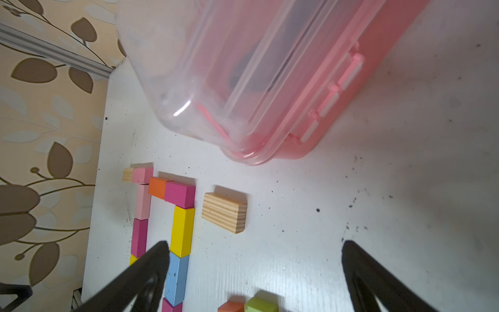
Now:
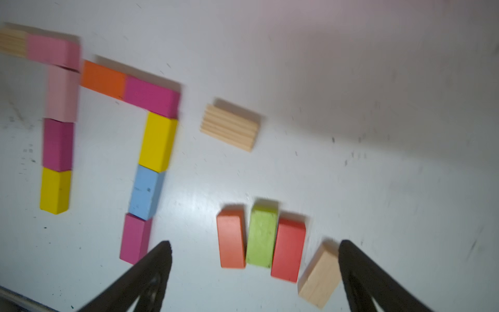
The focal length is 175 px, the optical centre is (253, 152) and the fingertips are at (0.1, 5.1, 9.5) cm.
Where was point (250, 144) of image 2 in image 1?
[235, 226]
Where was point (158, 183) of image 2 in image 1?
[182, 268]
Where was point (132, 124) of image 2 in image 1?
[170, 216]
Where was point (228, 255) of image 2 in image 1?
out of view
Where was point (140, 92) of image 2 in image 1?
[171, 192]
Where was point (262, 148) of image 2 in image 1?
[251, 228]
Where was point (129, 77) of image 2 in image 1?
[167, 182]
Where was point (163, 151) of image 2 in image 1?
[182, 238]
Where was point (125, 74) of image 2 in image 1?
[165, 181]
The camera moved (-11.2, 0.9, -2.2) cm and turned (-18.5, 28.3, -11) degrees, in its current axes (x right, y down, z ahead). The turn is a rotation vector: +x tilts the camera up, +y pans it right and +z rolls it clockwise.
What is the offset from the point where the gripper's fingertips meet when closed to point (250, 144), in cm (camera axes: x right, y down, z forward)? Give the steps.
In image 1: (235, 226)
Lens distortion: small
With the camera's turn undone = (235, 226) rotated by (18.5, -28.3, 11) degrees = (129, 159)
Disparity in x = 129 - 250 = -121 px
Pixels from centre = 129 - 253 = -124 px
Depth = (focal length * move right - pixels from centre * move ahead) / disparity = (175 * (-11.2) - (-124) * (-2.2)) / (-121) = (-1960 - 272.8) / (-121) = -2232.8 / (-121) = 18.5 cm
Right of the camera = (x - centre x) * depth / focal length = (250 - 253) * 18.5 / 175 = -0.3 cm
Down from the camera = (y - centre y) * depth / focal length = (144 - 152) * 18.5 / 175 = -0.8 cm
From the fingertips = (right, down, depth) - fingertips = (-0.3, -0.8, 18.5) - (0.1, 5.1, 9.5) = (-0.4, -5.9, 9.0) cm
Between the fingers? no
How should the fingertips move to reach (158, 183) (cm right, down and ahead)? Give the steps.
In image 1: (182, 268)
Lens distortion: small
With the camera's turn undone = (182, 268) rotated by (18.5, -28.3, 11) degrees = (45, 202)
Disparity in x = 45 - 158 = -113 px
Pixels from centre = 45 - 253 = -208 px
Depth = (focal length * move right - pixels from centre * move ahead) / disparity = (175 * (-11.2) - (-208) * (-2.2)) / (-113) = (-1960 - 457.6) / (-113) = -2417.6 / (-113) = 21.4 cm
Right of the camera ~ -11.6 cm
Down from the camera ~ 3.5 cm
From the fingertips = (right, down, depth) - fingertips = (-11.6, 3.5, 21.4) - (0.1, 5.1, 9.5) = (-11.7, -1.6, 11.9) cm
Between the fingers? no
